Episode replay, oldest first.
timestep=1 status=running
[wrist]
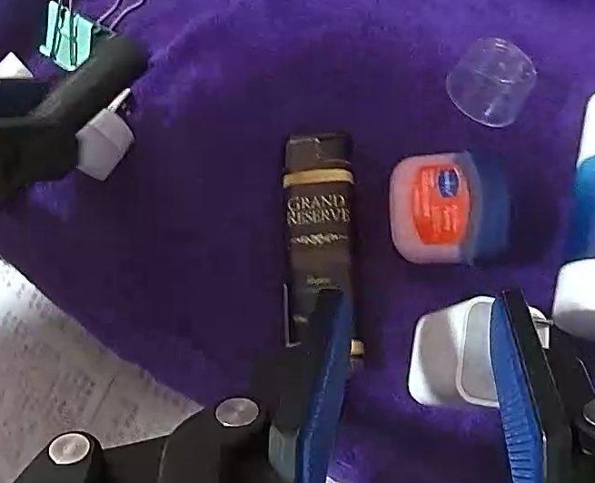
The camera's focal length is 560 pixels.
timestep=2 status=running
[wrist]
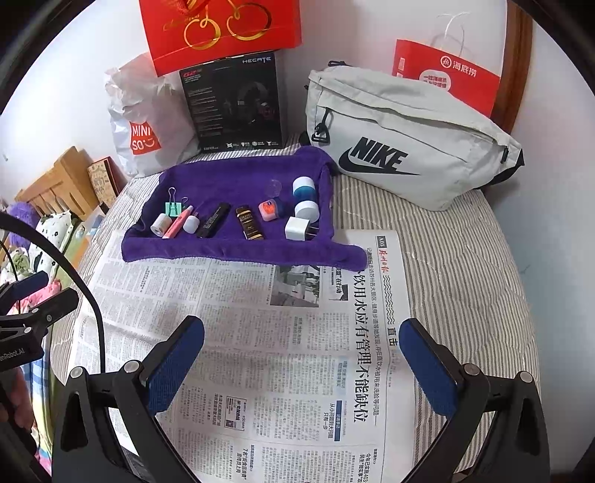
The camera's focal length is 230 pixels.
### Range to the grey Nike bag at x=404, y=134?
299 mm

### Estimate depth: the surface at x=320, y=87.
325 mm

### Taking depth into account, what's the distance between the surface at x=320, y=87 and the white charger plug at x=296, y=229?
262 mm

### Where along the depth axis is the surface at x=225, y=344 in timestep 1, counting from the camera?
180 mm

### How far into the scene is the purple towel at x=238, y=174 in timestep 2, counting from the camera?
420 mm

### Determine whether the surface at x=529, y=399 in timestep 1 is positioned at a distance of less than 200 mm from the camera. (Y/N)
Y

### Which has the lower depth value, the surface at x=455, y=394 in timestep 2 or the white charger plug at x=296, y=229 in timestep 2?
the surface at x=455, y=394 in timestep 2

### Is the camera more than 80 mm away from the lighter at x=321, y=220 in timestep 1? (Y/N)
Y

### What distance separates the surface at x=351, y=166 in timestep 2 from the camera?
381 mm

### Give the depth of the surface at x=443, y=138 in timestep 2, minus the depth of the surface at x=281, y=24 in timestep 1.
49 mm

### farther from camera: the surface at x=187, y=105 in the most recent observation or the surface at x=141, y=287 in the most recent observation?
the surface at x=187, y=105 in the most recent observation

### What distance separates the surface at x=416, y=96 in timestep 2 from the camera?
280 mm

